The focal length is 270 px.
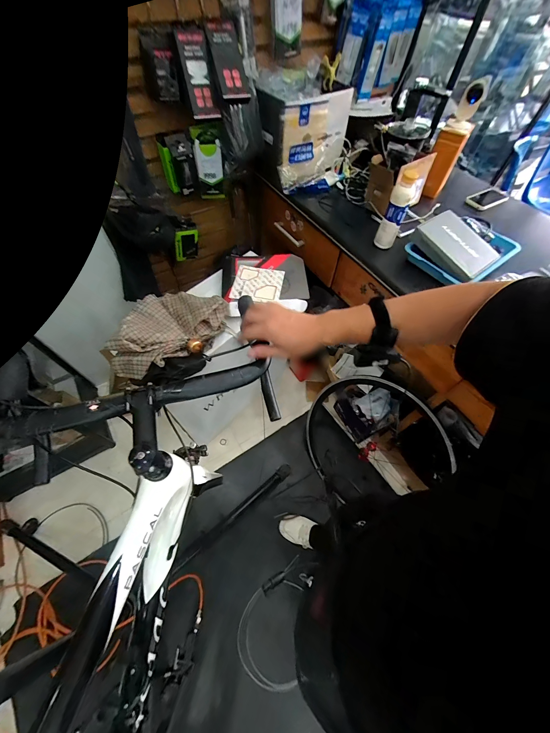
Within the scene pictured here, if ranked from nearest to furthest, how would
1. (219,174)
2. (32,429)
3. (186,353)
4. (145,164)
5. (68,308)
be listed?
1. (32,429)
2. (186,353)
3. (145,164)
4. (219,174)
5. (68,308)

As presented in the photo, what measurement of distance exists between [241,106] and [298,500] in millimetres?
1598

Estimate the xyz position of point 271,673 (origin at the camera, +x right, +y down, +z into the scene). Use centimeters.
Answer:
(-1.3, 114.8, 100.4)

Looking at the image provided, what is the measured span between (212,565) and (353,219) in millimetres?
1529

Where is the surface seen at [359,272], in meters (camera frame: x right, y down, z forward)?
(0.293, -0.325, 0.930)

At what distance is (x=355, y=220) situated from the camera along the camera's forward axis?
1.00 m

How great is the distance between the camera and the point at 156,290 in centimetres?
126.0

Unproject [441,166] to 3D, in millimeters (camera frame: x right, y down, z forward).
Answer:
(642, -772, 1038)

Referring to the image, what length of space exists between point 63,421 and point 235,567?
1.15 m

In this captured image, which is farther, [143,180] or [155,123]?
[143,180]

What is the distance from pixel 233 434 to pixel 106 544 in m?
0.72

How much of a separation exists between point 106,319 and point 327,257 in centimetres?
110.8

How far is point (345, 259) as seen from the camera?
960mm

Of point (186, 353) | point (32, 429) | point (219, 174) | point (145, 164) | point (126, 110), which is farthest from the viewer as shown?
point (219, 174)

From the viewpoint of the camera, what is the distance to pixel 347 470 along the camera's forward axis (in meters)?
1.31

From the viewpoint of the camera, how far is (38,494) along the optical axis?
136.0 centimetres

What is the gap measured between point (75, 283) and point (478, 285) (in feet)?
4.78

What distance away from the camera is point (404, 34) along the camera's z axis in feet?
3.62

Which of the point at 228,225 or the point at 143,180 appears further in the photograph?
the point at 228,225

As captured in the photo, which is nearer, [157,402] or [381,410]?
[157,402]

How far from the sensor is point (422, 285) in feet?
2.68

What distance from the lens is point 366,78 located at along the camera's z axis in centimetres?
120.8

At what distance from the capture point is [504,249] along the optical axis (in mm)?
839
